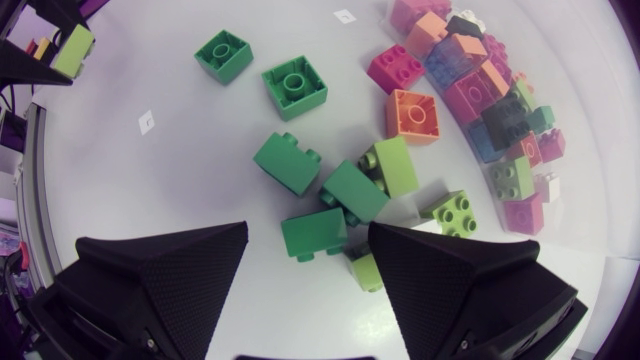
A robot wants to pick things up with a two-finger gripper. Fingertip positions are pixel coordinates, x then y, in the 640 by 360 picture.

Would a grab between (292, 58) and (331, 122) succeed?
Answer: Yes

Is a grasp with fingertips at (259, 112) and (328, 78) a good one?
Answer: Yes

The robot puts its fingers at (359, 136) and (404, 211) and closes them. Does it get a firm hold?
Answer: Yes

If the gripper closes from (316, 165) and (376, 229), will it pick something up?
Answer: No

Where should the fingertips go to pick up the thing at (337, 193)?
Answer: [[279, 244], [413, 198]]

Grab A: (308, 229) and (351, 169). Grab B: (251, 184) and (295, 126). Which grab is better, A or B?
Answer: B

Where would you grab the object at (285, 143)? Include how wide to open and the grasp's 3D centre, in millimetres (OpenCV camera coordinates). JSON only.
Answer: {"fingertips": [[268, 197], [314, 139]], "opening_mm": 46, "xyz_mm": [-12, 0, 140]}

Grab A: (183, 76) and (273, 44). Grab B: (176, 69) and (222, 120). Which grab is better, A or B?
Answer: A

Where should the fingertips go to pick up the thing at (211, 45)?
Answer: [[192, 81], [263, 44]]

